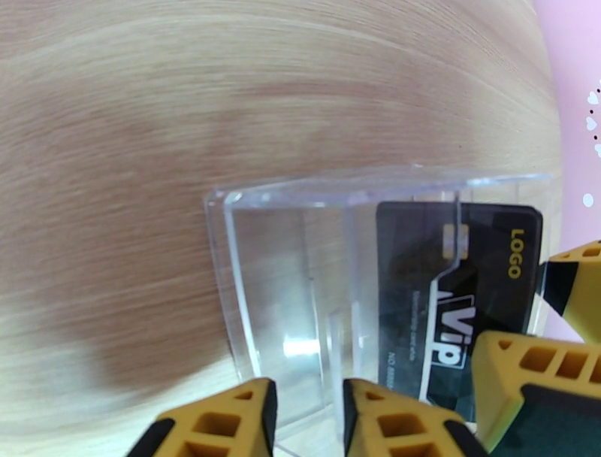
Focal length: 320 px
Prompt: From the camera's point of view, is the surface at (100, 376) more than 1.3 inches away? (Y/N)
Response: Y

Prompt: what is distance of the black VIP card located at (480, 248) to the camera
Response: 3.4 inches

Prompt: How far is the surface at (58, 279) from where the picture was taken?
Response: 2.8 inches

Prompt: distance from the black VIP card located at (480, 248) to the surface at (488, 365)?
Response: 1.4 inches

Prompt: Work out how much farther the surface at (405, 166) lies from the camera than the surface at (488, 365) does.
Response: 2.4 inches

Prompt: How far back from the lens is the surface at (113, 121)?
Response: 2.9 inches

